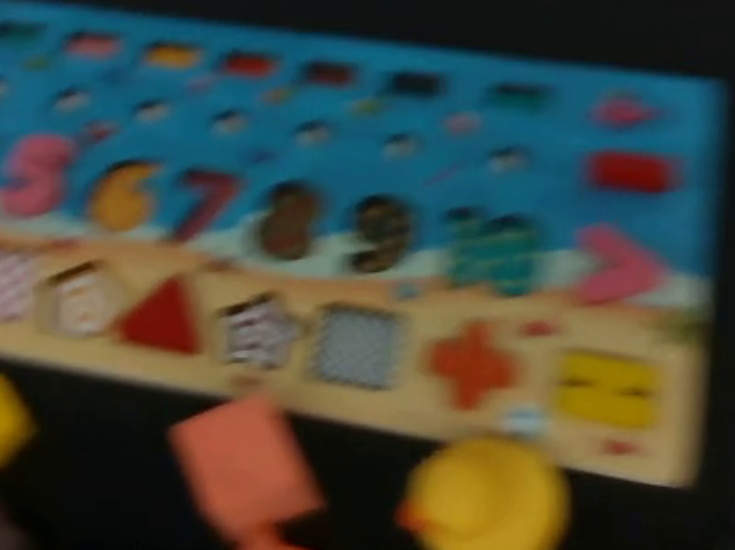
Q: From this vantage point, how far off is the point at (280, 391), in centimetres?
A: 38.6
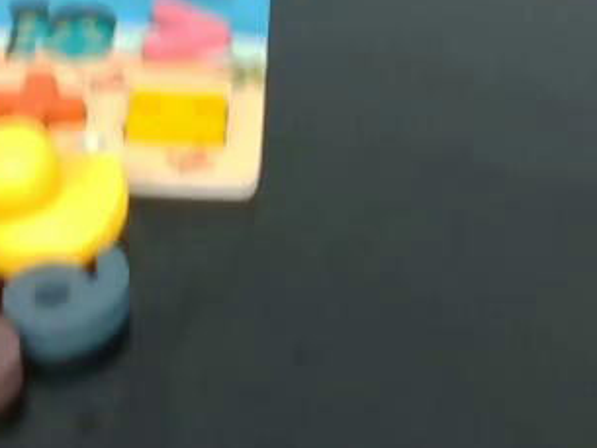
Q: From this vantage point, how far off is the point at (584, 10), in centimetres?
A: 36.2
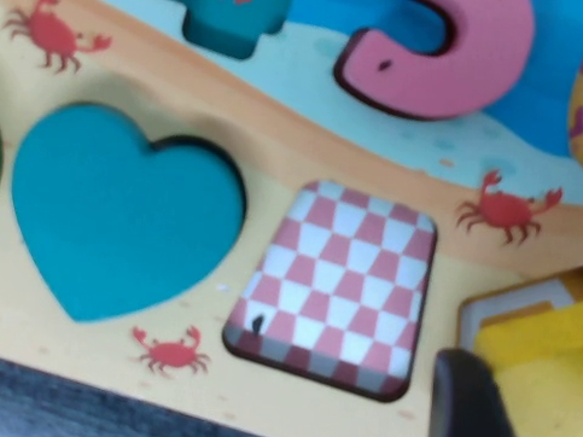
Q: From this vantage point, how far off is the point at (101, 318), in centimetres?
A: 9.9
